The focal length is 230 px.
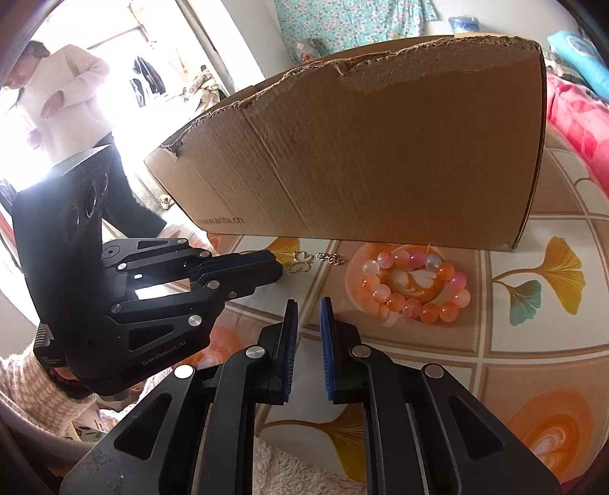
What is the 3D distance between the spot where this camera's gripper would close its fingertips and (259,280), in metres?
0.05

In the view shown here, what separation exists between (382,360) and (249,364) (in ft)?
0.15

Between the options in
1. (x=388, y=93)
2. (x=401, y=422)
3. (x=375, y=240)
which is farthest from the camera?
(x=375, y=240)

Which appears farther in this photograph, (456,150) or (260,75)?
(260,75)

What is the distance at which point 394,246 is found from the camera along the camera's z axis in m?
0.15

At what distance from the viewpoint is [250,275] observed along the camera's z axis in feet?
0.50

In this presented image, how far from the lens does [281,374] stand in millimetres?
69

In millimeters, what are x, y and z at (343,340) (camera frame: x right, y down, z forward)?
(13, 35, 88)

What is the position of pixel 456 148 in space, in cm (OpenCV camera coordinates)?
(6.0, -4.3, 7.6)

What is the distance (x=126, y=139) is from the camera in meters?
1.59

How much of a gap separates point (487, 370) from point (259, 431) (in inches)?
4.86

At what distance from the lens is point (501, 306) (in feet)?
0.31

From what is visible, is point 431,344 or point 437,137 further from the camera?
point 431,344

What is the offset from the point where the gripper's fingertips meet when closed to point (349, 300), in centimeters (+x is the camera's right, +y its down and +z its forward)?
(2.2, -0.7, 0.8)

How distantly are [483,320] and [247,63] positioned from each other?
1931 mm

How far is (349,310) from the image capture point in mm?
134

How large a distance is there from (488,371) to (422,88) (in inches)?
5.03

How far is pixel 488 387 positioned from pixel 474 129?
0.12 metres

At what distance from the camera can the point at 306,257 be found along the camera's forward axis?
170 mm

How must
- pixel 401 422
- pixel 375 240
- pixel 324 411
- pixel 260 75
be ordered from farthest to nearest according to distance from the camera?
pixel 260 75 → pixel 375 240 → pixel 324 411 → pixel 401 422

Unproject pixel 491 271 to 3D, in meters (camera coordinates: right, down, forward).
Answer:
(0.107, 0.012, 0.110)

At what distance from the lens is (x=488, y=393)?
0.238 ft

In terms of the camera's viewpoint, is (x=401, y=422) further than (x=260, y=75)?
No

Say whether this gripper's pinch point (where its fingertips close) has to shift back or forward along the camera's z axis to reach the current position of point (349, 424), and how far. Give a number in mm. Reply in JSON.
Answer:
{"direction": "back", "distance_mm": 33}

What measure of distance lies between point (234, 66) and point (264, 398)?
6.575 feet

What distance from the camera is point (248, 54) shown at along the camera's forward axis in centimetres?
120.1

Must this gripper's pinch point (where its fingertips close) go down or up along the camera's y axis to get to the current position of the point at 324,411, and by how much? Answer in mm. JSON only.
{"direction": "down", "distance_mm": 46}
